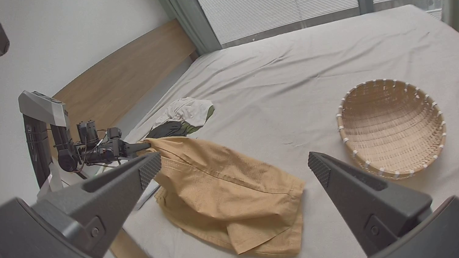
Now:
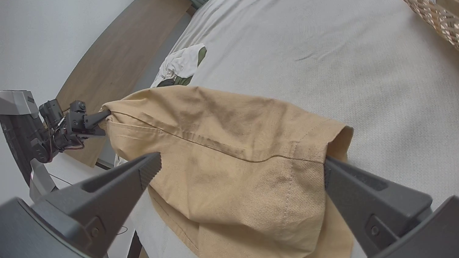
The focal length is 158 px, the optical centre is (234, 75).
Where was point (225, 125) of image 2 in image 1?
[245, 172]
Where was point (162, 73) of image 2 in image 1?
[170, 113]
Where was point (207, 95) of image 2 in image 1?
[233, 153]
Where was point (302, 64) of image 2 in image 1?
[285, 147]
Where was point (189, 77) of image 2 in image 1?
[198, 127]
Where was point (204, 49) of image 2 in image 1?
[212, 107]
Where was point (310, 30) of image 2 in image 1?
[293, 127]
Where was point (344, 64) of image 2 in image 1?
[305, 153]
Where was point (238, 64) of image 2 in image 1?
[244, 133]
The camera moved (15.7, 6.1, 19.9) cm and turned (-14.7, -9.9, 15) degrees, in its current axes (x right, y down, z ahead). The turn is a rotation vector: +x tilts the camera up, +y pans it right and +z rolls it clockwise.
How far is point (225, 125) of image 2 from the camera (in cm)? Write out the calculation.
Match in image 1: (245, 172)
Lens distortion: too large to triangulate
Depth ≈ 18.3 cm
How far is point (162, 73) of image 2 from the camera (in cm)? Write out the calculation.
Match in image 1: (170, 113)
Lens distortion: small
Without the rotation = (170, 113) rotated by (14.7, 9.9, -15) degrees = (207, 82)
Disparity in x = 207 − 162 = 45 px
Pixels from centre = 207 − 234 = -27 px
Depth = (focal length × move right − pixels from centre × move ahead) ÷ disparity = (158 × 15.7 − (-27) × 19.9) ÷ 45 = (2480.6 − (-537.3)) ÷ 45 = 3017.9 ÷ 45 = 67.1 cm
